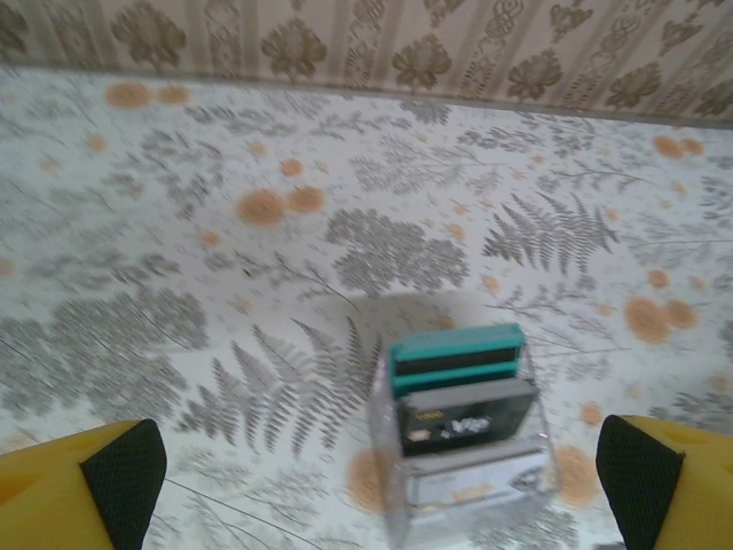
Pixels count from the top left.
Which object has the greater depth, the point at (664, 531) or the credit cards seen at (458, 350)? the credit cards seen at (458, 350)
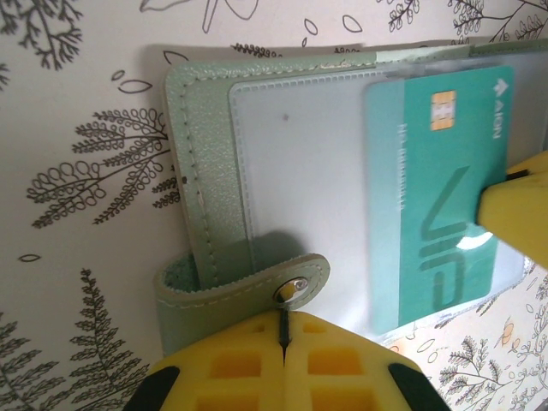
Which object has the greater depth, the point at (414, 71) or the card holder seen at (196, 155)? the point at (414, 71)
